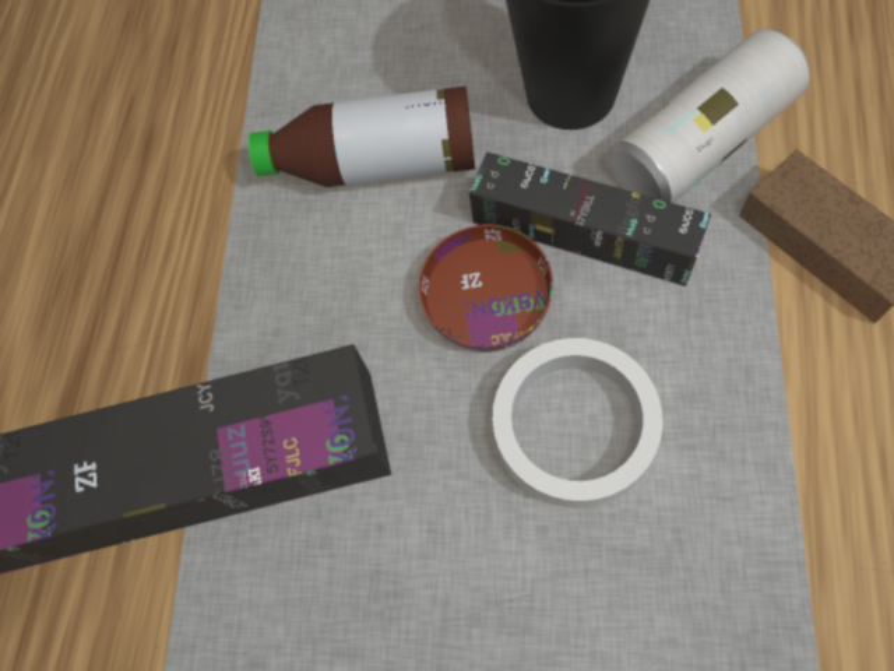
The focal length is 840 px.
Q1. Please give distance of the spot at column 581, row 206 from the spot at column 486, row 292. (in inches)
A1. 3.2

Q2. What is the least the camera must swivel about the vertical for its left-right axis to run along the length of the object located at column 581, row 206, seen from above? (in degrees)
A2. 22

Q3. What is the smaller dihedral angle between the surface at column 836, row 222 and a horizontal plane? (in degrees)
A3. 0

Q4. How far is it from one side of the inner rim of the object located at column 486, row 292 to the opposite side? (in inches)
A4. 3.3

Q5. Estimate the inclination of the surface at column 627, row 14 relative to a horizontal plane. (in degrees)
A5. 83

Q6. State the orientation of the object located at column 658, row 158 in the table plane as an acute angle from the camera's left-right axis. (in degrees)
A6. 40

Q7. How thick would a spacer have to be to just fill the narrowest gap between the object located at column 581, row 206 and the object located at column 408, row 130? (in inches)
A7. 0.3

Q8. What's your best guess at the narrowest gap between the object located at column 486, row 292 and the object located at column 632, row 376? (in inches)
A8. 0.5

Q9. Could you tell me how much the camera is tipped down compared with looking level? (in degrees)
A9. 68

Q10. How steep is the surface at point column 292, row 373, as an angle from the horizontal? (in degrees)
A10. 0

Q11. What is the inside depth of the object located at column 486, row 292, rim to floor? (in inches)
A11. 0.5

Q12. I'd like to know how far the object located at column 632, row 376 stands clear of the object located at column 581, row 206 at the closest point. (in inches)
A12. 2.5

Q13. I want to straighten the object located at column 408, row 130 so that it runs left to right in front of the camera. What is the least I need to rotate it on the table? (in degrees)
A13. 4

